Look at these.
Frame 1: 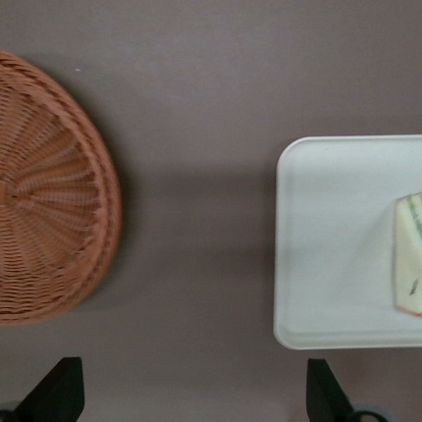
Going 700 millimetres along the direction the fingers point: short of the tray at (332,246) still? no
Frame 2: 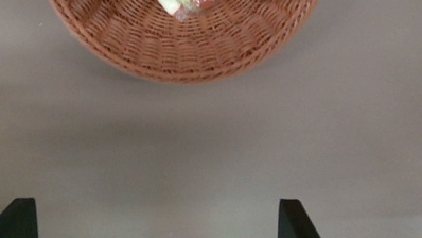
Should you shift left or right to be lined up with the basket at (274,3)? right
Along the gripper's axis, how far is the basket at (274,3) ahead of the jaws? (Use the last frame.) 308 millimetres
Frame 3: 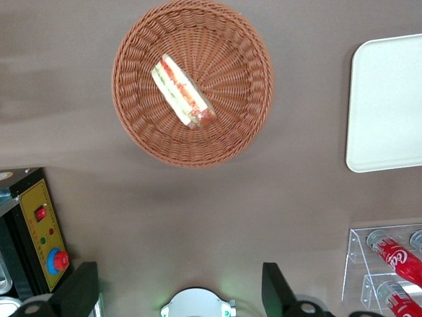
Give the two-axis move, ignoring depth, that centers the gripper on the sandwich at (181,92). 21 millimetres left and 140 millimetres up
